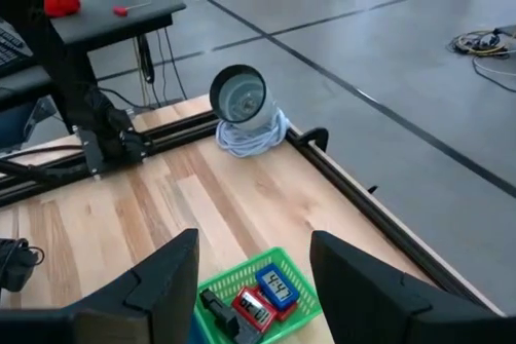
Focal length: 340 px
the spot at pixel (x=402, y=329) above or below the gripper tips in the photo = below
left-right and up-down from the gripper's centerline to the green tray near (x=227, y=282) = 1 centimeter left / 24 centimeters down
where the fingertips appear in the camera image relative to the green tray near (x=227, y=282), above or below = above
